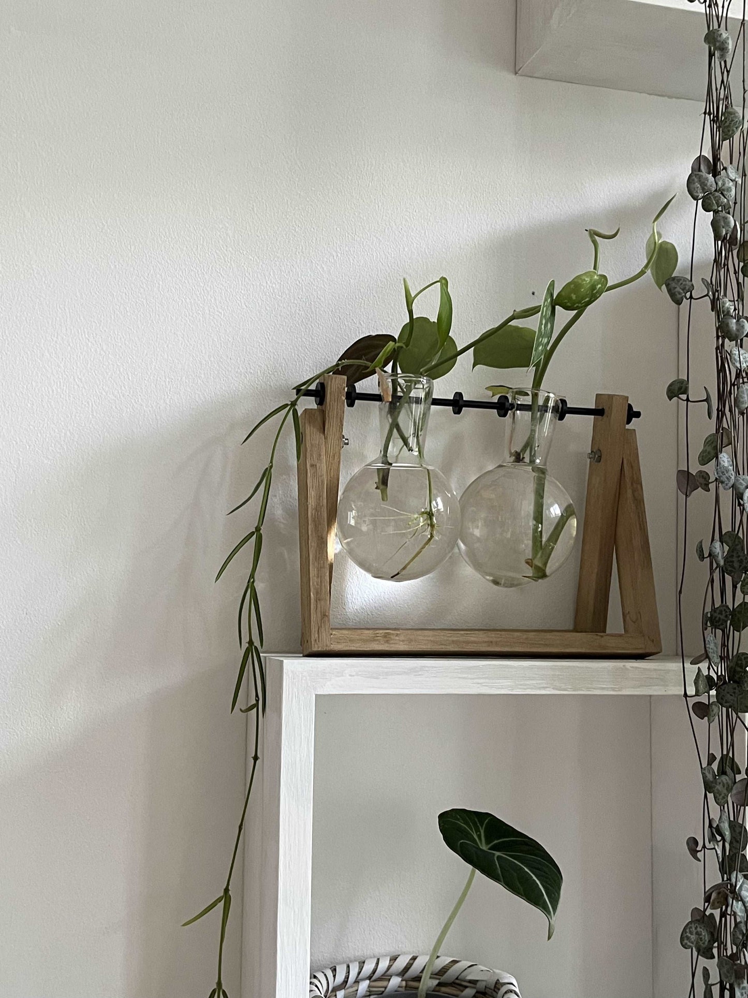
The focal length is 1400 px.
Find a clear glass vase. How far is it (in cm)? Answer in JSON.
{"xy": [400, 494], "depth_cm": 103.9}
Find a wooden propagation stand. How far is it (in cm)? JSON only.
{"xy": [595, 569], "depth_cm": 115.4}
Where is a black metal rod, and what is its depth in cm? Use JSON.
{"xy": [463, 402], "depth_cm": 113.6}
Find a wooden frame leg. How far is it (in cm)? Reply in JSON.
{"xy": [314, 533], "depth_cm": 106.4}
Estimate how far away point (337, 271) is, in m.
1.164
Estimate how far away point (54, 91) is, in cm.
111.2
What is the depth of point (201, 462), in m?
1.123
